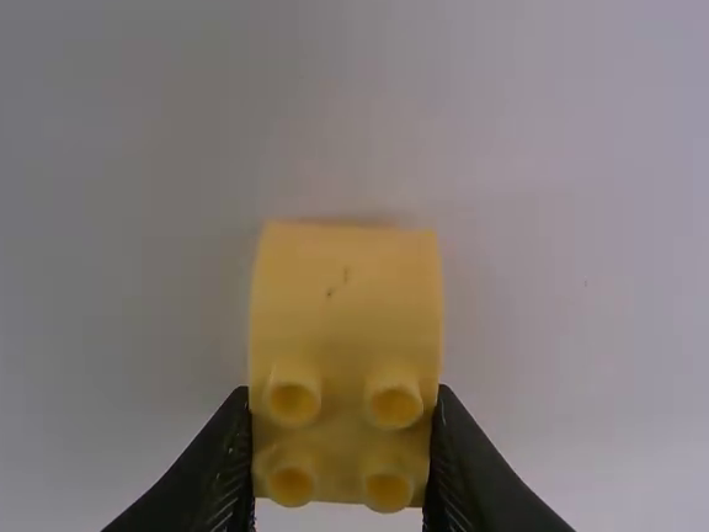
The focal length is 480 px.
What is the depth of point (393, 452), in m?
0.083
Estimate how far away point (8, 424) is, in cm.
9.4
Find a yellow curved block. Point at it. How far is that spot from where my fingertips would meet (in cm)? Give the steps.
Where the fingertips would meet: at (331, 415), depth: about 9.5 cm
Yellow curved block: at (345, 354), depth: about 8.2 cm
Forward = object depth - fingertip depth = 8.2 - 9.5 = -1.3 cm
Right of the fingertips: about 0.2 cm
Down from the fingertips: about -1.5 cm
Total distance = sqrt(forward^2 + right^2 + down^2) = sqrt((-1.3)^2 + 0.2^2 + (-1.5)^2) = 2.0 cm
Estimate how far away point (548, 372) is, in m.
0.122
